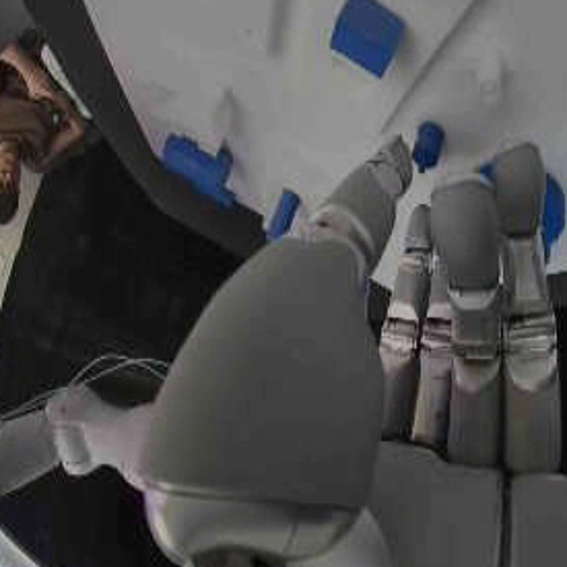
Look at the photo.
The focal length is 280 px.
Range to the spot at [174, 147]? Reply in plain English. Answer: Along the camera's viewing axis, the spot at [174, 147] is 242 millimetres out.
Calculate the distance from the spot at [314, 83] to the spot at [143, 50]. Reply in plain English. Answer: The straight-line distance between the spot at [314, 83] and the spot at [143, 50] is 132 millimetres.
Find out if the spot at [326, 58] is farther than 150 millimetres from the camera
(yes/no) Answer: No
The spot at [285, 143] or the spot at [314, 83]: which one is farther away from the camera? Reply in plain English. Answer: Between the spot at [285, 143] and the spot at [314, 83], the object deeper in the scene is the spot at [285, 143].
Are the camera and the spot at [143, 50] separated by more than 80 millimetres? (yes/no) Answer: Yes
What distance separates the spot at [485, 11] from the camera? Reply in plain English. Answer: The distance from the camera to the spot at [485, 11] is 59 millimetres.
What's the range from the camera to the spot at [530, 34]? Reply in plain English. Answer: In camera coordinates, the spot at [530, 34] has a depth of 54 millimetres.
